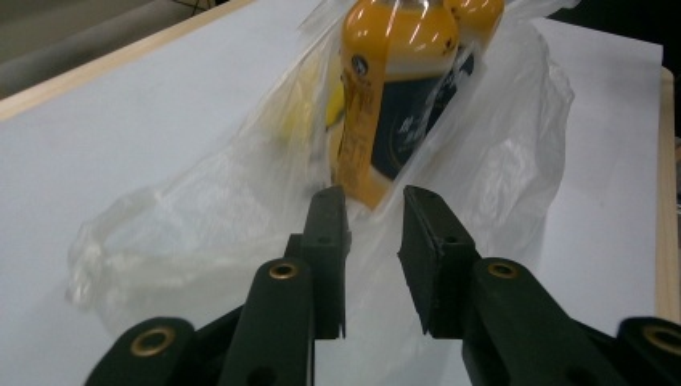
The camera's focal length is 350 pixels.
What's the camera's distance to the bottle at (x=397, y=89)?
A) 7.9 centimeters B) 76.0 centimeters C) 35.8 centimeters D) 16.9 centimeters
D

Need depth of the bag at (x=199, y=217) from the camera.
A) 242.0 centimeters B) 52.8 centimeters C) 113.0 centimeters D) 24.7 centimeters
D

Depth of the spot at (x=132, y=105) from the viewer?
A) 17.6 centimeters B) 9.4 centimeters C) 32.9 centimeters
C

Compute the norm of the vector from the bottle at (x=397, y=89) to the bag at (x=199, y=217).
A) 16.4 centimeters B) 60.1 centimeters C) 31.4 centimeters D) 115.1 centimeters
A

